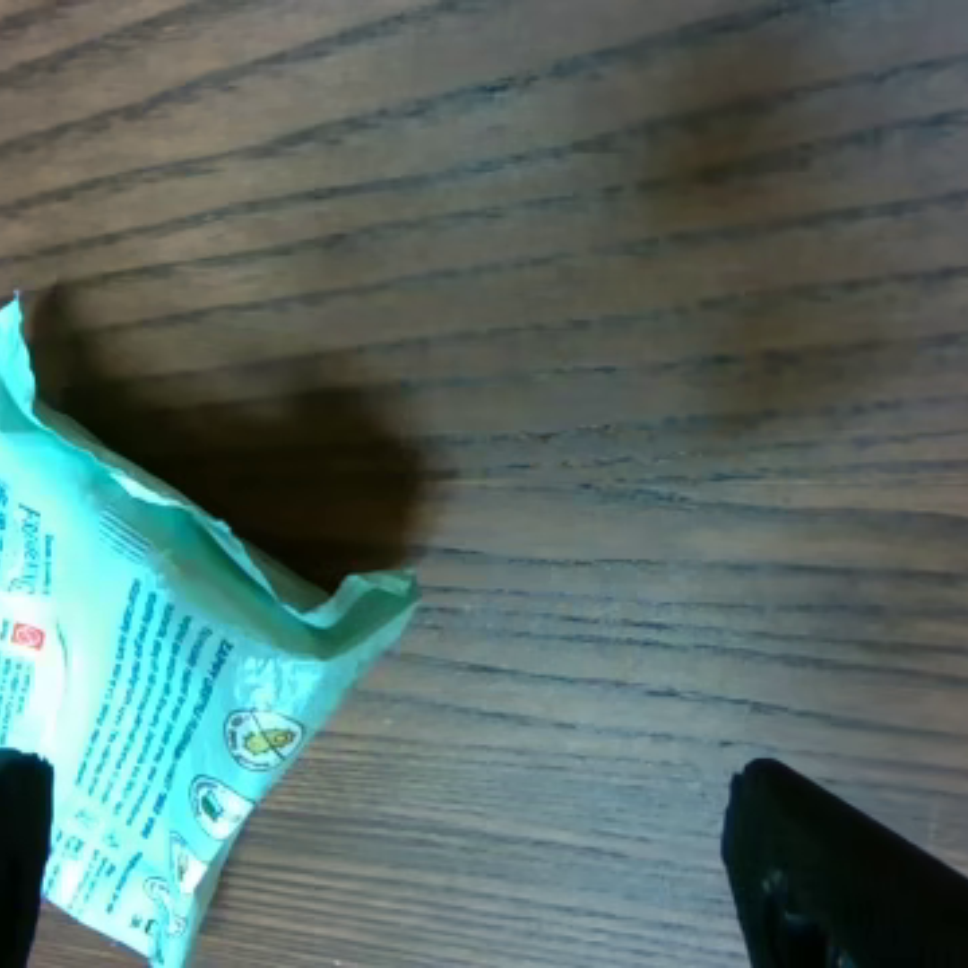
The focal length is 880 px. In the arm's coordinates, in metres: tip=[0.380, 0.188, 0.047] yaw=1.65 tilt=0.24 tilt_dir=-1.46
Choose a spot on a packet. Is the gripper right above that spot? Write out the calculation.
Packet: at (135, 654)
Going straight down, the gripper lands at: (471, 562)
Gap right in the image: about -0.047 m
Gap up in the image: about -0.008 m
Image right, in the arm's axes = (cos(yaw), sin(yaw)) = (cos(1.65), sin(1.65)) = (-0.079, 0.997)
Image up, in the arm's axes = (-sin(yaw), cos(yaw)) = (-0.997, -0.079)
Move = gap right * image right + gap up * image up = -0.047 * (-0.079, 0.997) + (-0.008) * (-0.997, -0.079) = (0.012, -0.046) m
Goal = tip + move = (0.380, 0.188) + (0.012, -0.046) = (0.392, 0.142) m
Distance to move = sqrt(0.012^2 + (-0.046)^2) = 0.048 m
Lined up (within 0.02 m)? 0.048 >= 0.02, so no
